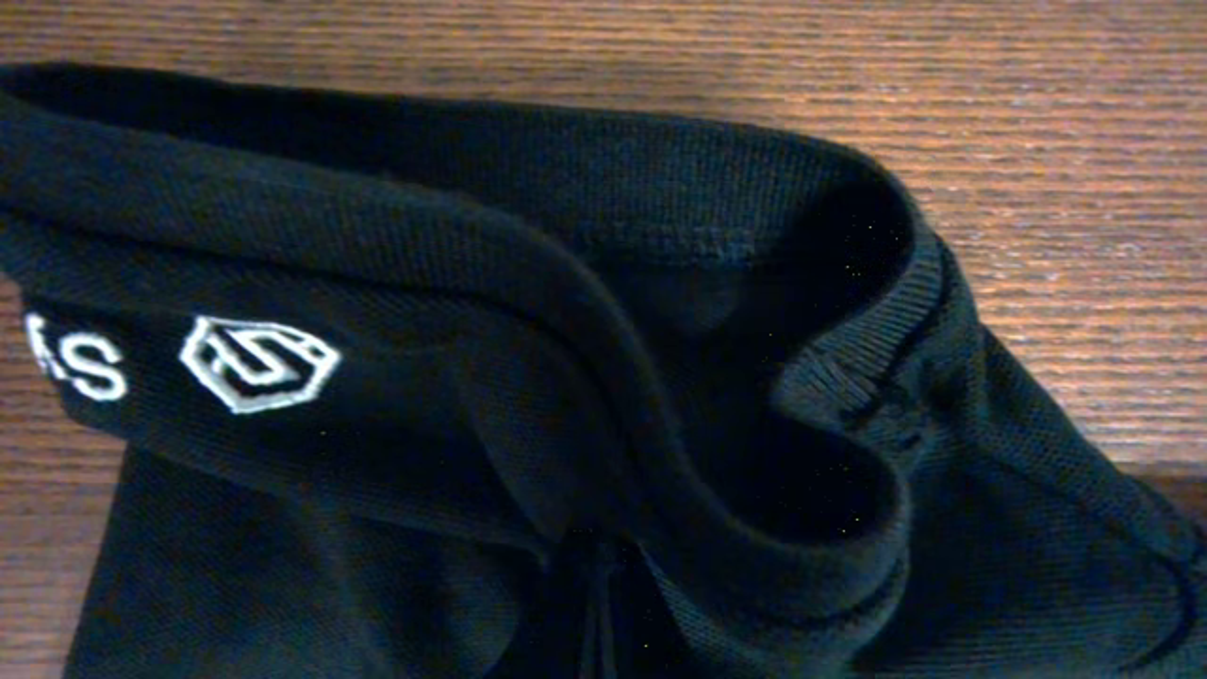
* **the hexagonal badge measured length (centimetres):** 2
